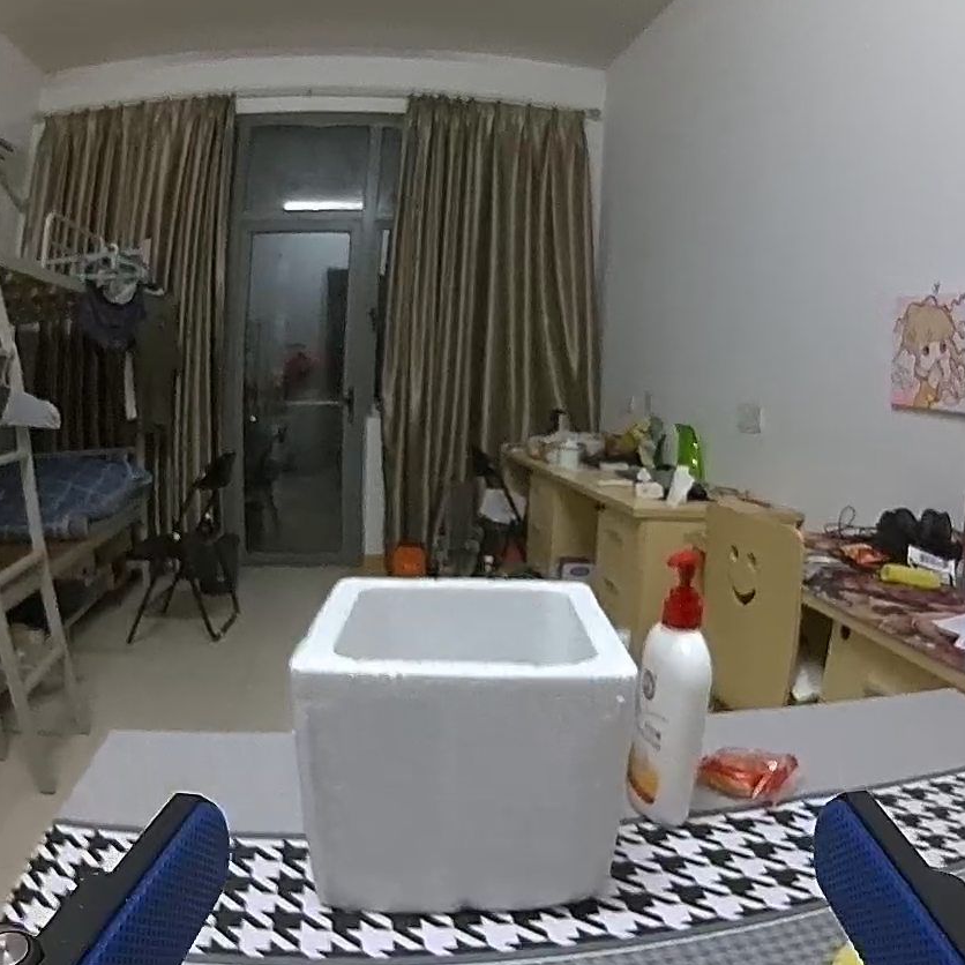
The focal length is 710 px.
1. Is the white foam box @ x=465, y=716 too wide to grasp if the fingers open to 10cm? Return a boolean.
true
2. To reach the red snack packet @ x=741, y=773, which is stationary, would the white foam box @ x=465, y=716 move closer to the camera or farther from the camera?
farther
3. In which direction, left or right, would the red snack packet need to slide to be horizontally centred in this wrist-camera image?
left
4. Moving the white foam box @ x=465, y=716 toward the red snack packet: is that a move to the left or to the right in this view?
right
